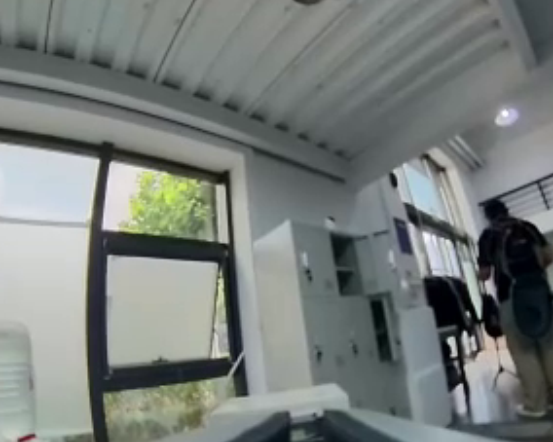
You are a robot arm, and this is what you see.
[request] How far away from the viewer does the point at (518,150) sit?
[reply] 223.6 inches from the camera.
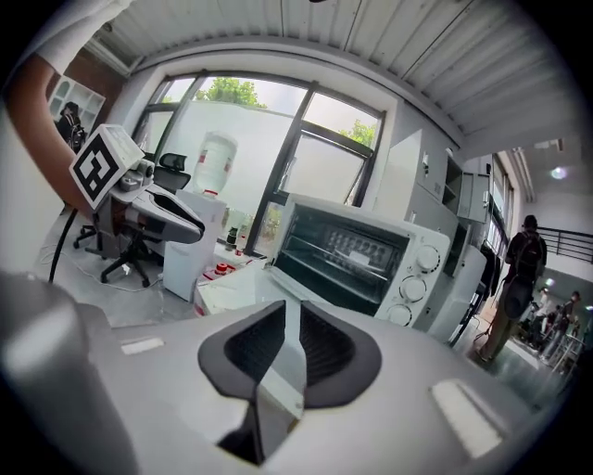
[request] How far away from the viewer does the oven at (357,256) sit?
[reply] 13.1 inches from the camera.
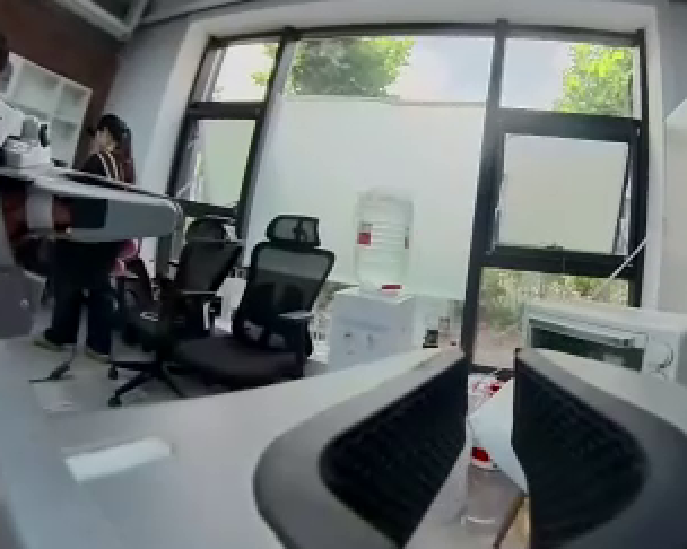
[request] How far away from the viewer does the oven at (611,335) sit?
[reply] 22.6 inches from the camera.
